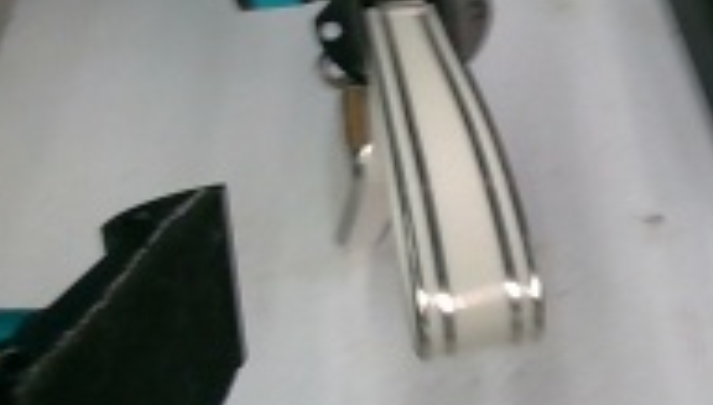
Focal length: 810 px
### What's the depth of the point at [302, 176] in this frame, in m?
0.321 meters

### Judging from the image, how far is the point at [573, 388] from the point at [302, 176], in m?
0.130 meters

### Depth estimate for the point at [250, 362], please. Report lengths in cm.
27.4 centimeters

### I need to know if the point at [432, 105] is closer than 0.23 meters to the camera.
yes

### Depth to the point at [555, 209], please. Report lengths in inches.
12.4 inches

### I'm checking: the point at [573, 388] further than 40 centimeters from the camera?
no

